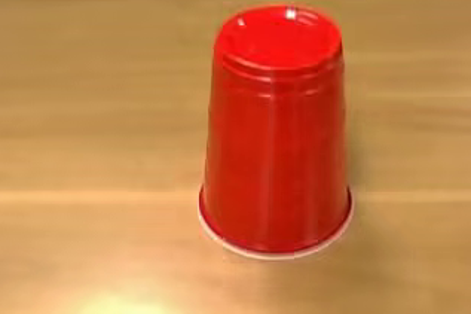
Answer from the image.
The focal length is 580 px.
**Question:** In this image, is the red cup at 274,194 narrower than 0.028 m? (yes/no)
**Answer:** No

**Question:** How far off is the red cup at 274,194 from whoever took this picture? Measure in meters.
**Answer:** Around 0.308 m

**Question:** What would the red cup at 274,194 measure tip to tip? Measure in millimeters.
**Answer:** Around 134 mm

